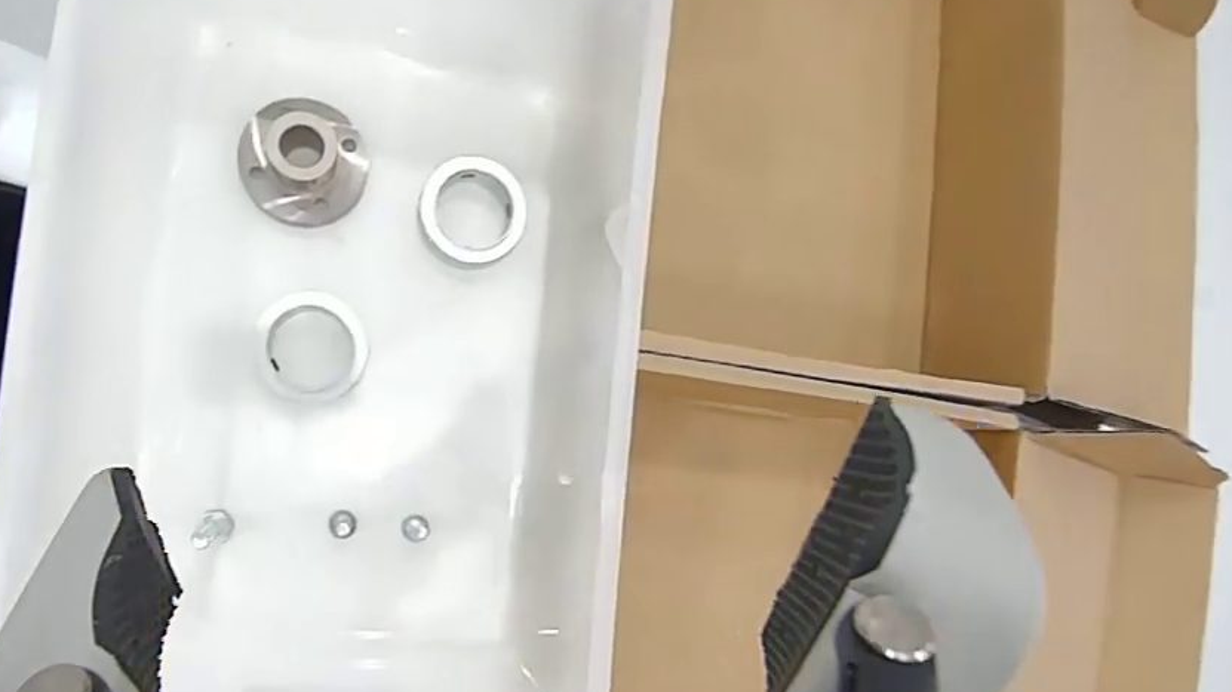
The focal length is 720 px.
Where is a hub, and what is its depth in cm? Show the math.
Position in the image: (303, 163)
Edges: (239, 163), (368, 163)
Size in the image = 368 − 239 = 129 px
Actual size ≈ 5.4 cm
Depth = focal length × actual size / size in the image = 720 × 5.4 / 129 = 30.1 cm
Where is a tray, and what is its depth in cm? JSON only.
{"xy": [641, 39], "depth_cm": 26.5}
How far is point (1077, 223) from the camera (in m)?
0.35
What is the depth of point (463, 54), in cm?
33.2
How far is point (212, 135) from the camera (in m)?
0.31
